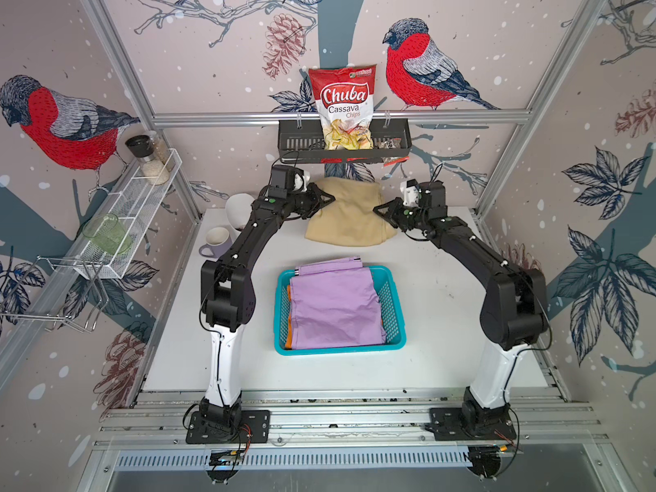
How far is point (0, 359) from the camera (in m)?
0.50
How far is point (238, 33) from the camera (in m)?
0.80
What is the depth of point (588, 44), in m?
0.77
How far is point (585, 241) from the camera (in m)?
0.78
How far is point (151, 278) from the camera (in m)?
0.98
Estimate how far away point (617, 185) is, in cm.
69.0
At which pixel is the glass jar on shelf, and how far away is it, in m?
(157, 171), 0.842 m
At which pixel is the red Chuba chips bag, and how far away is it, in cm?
(344, 95), 81.5 cm
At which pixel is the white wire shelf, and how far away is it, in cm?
(108, 248), 68.3 cm
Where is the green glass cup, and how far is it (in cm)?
(107, 229), 70.0 cm
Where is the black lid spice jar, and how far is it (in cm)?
(142, 147), 79.8 cm
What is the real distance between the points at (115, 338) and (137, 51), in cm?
78.6
